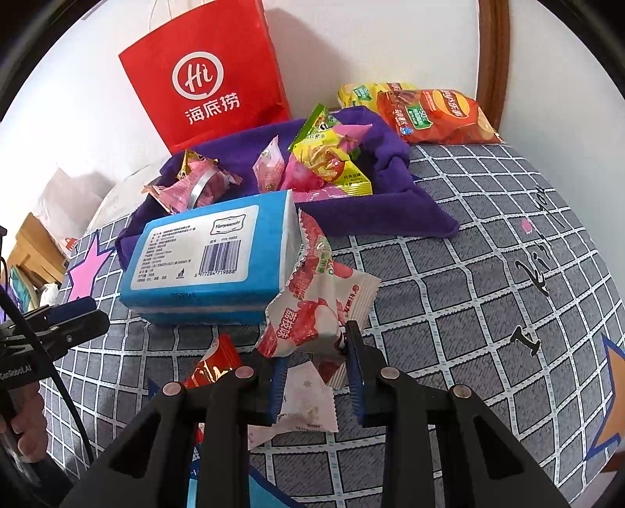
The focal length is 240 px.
Question: How long would a straight line from pixel x=372, y=389 to the pale star-printed sachet at x=309, y=406 be? Roughly is fine. Answer in a sentence.
Answer: The vector from pixel x=372, y=389 to the pale star-printed sachet at x=309, y=406 has a length of 0.07 m.

Question: quick check: the red bag at x=207, y=74 or the blue tissue pack at x=207, y=258 closer to cam? Answer in a sentence.
Answer: Comparing the red bag at x=207, y=74 with the blue tissue pack at x=207, y=258, the nearer to the camera is the blue tissue pack.

Question: Tell me the distance between the camera and the small red packet at x=213, y=362. Roughly is fine. Answer in a sentence.
Answer: Seen from the camera, the small red packet at x=213, y=362 lies at a depth of 0.15 m.

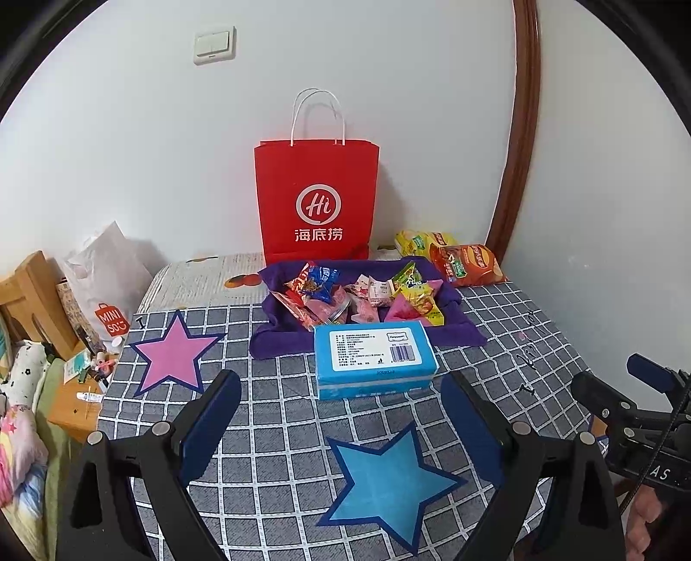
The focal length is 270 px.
Question: How long would a straight line from the purple cloth at x=457, y=332 to the small snack packets at x=358, y=294 be? Roughly is fine. Answer in a sentence.
Answer: The vector from the purple cloth at x=457, y=332 to the small snack packets at x=358, y=294 has a length of 0.19 m.

Question: quick check: the purple cloth at x=457, y=332 or the small snack packets at x=358, y=294 closer to cam? Answer in a sentence.
Answer: Comparing the purple cloth at x=457, y=332 with the small snack packets at x=358, y=294, the nearer to the camera is the purple cloth.

Question: Tell me the distance between the camera and pixel x=234, y=515. Roughly is fine. Answer in a sentence.
Answer: Seen from the camera, pixel x=234, y=515 lies at a depth of 0.20 m.

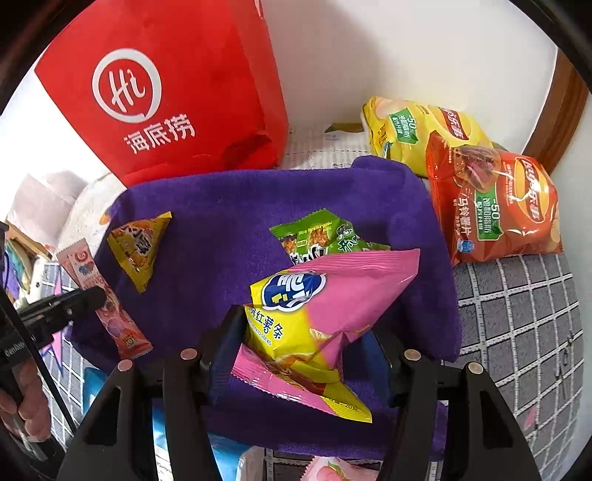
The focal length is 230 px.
Question: How long would a straight line from the green packet at x=318, y=237 to the yellow chip bag at x=418, y=130 be? Roughly is fine. Answer in a sentence.
Answer: The vector from the green packet at x=318, y=237 to the yellow chip bag at x=418, y=130 has a length of 0.17 m.

Question: quick check: the green packet at x=318, y=237 or the yellow chip bag at x=418, y=130 closer to cam? Answer in a sentence.
Answer: Comparing the green packet at x=318, y=237 with the yellow chip bag at x=418, y=130, the nearer to the camera is the green packet.

Question: Tell me the distance between the camera and pixel x=344, y=373. Roughly is fine. Answer in a sentence.
Answer: Seen from the camera, pixel x=344, y=373 lies at a depth of 0.14 m.

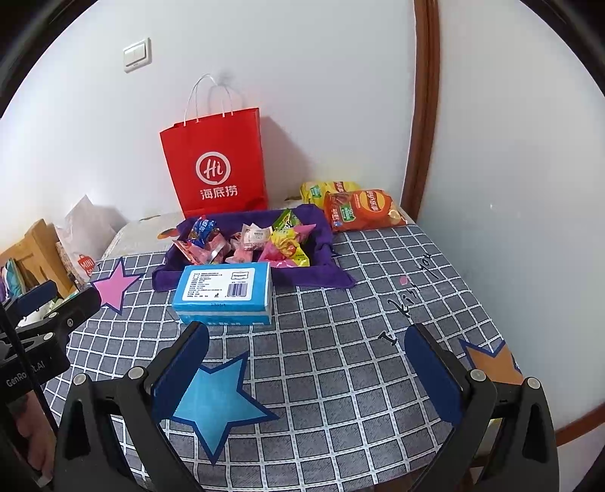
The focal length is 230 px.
Question: How long would a straight line from pixel x=216, y=261 to the blue tissue pack at x=226, y=291 be? Roughly is fine. Answer in a sentence.
Answer: The vector from pixel x=216, y=261 to the blue tissue pack at x=226, y=291 has a length of 0.12 m.

Question: quick check: the blue tissue pack at x=226, y=291 or pixel x=401, y=234 closer to cam? Answer in a sentence.
Answer: Comparing the blue tissue pack at x=226, y=291 with pixel x=401, y=234, the nearer to the camera is the blue tissue pack at x=226, y=291.

Question: Tell me the distance between the camera and pixel x=406, y=400. Roughly is fine. Answer in a sentence.
Answer: Seen from the camera, pixel x=406, y=400 lies at a depth of 0.25 m.

